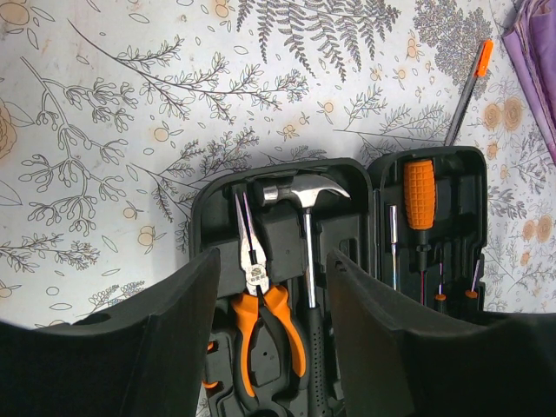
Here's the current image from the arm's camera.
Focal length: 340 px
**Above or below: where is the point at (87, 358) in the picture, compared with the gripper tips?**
below

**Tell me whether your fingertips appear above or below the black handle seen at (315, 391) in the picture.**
above

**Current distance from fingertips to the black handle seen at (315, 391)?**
188 mm

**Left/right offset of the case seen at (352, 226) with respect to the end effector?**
61 mm to the right

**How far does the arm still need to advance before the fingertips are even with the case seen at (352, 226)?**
82 mm

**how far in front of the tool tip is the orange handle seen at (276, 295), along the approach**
29 mm

